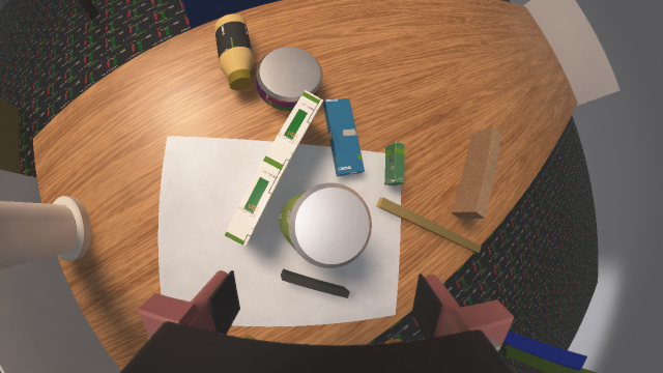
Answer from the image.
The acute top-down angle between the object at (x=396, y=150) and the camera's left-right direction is 86°.
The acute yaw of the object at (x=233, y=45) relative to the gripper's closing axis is 71°.
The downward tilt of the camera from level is 73°.
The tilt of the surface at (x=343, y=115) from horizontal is 0°.
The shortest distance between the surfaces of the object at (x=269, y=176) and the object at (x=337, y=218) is 1.8 cm.
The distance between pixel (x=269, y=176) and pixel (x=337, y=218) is 8.4 cm.
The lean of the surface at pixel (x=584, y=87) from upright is 0°.
